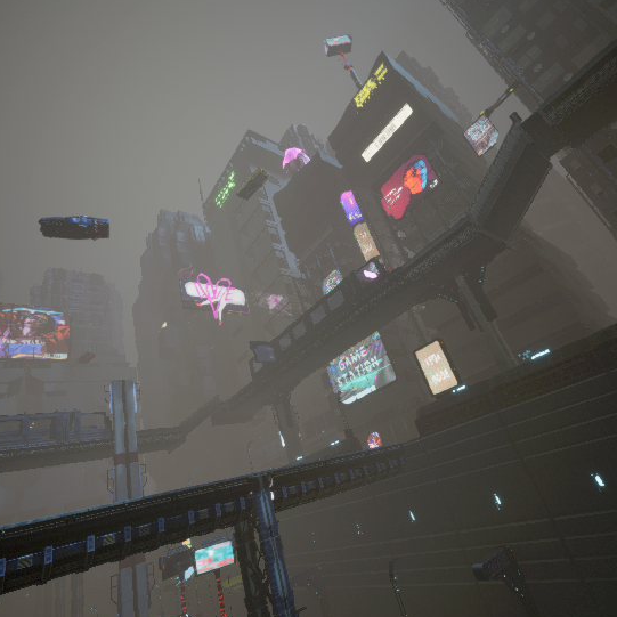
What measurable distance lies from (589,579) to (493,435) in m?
7.76

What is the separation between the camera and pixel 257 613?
17838 millimetres

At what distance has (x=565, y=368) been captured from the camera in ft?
68.3

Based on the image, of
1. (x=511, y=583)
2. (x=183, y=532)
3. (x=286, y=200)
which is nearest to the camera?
(x=183, y=532)

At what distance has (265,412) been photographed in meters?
67.7

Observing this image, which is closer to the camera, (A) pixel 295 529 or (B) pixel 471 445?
(B) pixel 471 445

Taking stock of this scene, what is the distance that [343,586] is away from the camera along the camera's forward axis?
29.9 metres

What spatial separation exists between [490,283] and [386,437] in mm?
19832

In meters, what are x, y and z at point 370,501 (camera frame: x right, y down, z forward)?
(4.90, 15.44, 28.80)

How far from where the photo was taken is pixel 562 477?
19.9 m

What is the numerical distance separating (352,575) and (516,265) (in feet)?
97.7

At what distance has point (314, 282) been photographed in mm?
54981

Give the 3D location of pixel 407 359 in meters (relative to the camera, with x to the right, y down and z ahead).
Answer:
(10.95, 5.74, 40.64)

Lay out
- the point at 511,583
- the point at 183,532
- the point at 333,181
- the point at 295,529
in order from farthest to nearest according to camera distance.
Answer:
the point at 333,181 → the point at 295,529 → the point at 511,583 → the point at 183,532

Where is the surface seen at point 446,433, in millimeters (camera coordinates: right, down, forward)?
(9334, 8540, 24767)

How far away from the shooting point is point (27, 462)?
33.5 m

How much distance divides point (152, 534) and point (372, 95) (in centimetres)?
5207

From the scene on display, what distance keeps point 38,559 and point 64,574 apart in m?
1.36

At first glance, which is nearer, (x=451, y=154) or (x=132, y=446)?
(x=132, y=446)

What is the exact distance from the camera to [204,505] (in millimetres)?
16924

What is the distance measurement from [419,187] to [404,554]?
33745 mm

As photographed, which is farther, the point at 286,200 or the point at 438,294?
the point at 286,200

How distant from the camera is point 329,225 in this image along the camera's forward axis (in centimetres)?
5398
